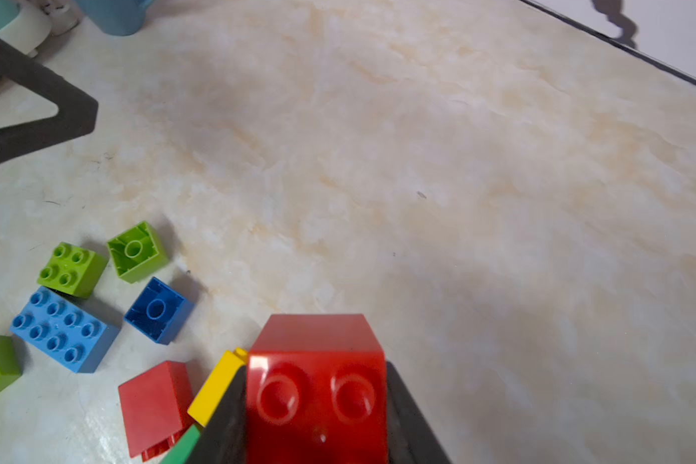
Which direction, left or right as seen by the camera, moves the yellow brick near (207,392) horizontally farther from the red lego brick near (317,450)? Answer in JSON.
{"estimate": "left"}

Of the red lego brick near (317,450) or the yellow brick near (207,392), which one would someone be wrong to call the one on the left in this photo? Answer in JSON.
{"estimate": "the red lego brick"}

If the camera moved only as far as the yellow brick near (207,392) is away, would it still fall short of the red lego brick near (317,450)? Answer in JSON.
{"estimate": "no"}

